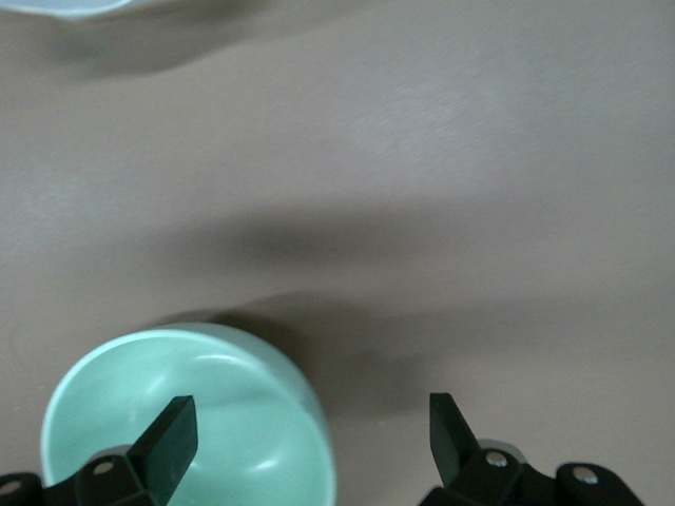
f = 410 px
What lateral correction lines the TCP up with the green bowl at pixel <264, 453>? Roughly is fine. left 3 cm
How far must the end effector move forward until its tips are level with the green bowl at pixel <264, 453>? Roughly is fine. around 5 cm
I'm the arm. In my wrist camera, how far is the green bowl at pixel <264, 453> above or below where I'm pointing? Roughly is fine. down 5 cm
